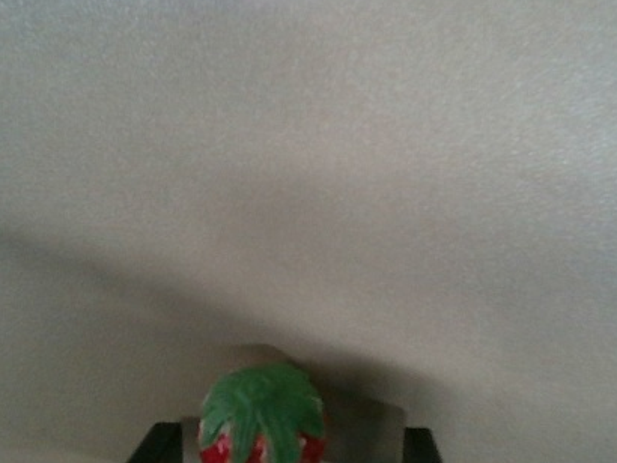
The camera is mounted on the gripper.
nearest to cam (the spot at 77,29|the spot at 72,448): The spot at 77,29
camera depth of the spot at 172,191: 141 millimeters
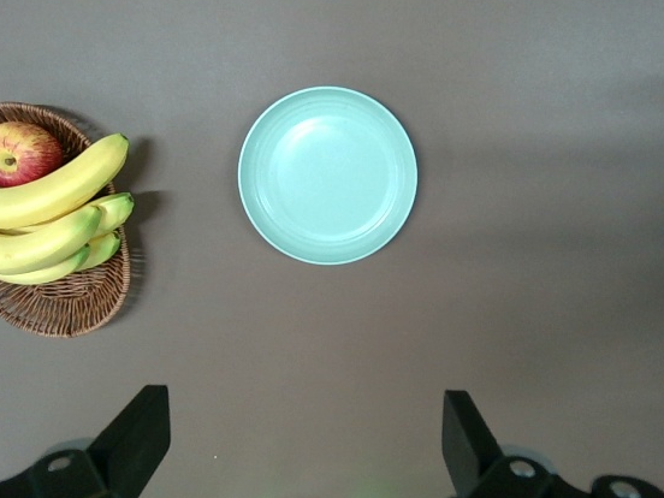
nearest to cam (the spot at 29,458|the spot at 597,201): The spot at 597,201
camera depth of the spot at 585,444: 630 millimeters
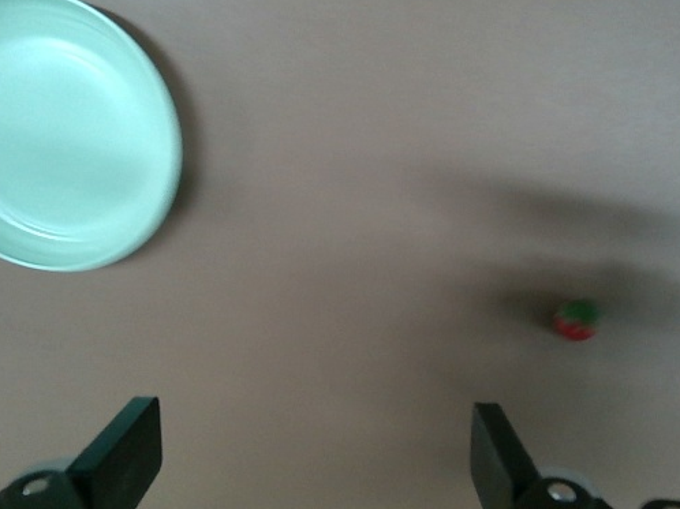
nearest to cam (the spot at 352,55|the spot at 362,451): The spot at 352,55
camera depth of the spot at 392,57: 362 millimeters
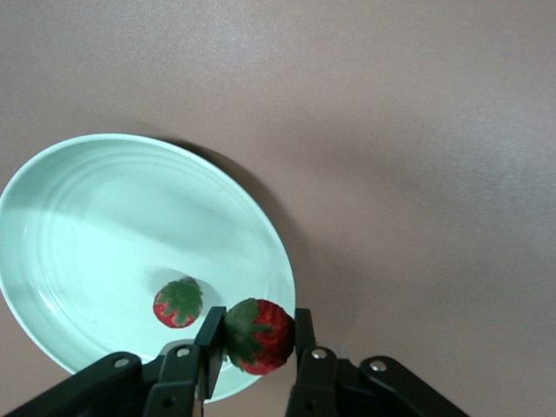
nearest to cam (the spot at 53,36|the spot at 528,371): The spot at 53,36
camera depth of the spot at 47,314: 243 millimeters
